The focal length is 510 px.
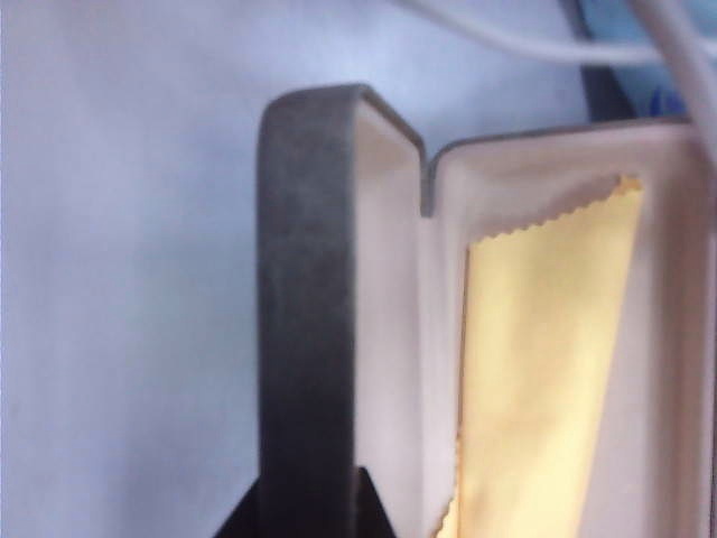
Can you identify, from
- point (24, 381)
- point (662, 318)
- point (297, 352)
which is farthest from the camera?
point (24, 381)

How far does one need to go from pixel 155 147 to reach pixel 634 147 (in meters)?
0.12

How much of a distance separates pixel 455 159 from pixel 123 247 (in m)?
0.09

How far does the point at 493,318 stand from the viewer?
131 millimetres

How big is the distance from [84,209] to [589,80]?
0.489 feet

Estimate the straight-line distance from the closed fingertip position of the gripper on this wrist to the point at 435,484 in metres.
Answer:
0.04

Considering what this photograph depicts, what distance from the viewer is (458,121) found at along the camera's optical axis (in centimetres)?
14.9

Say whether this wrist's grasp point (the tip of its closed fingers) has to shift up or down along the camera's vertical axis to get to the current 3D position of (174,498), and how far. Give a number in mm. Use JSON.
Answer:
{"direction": "down", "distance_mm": 30}

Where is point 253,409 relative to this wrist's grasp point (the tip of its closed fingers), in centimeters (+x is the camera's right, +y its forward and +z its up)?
(-2.5, 5.7, -0.4)

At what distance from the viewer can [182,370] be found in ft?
0.49

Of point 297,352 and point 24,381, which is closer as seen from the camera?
point 297,352

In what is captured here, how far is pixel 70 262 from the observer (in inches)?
5.57

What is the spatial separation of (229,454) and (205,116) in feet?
0.32

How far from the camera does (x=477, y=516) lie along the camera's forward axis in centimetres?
12.9

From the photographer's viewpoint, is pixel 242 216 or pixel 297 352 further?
pixel 242 216

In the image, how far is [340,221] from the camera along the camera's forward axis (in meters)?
0.07

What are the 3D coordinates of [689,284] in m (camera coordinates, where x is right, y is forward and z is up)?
(0.077, 0.122, -0.003)

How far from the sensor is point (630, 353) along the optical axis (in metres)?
0.12

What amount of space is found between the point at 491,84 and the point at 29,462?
17.2cm

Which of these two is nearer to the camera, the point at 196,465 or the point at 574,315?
the point at 574,315

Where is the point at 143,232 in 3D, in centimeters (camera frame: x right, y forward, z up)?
(-6.3, 14.3, 1.1)

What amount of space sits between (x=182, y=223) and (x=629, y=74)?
130mm

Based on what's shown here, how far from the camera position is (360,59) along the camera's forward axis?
14.4 cm

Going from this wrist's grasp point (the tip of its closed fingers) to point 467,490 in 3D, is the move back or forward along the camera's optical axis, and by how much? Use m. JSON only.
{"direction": "forward", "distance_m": 0.035}

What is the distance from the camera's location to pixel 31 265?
0.14 meters

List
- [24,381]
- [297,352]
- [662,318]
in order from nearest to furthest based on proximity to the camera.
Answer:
[297,352], [662,318], [24,381]

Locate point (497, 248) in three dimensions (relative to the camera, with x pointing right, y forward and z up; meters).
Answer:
(0.033, 0.131, 0.006)
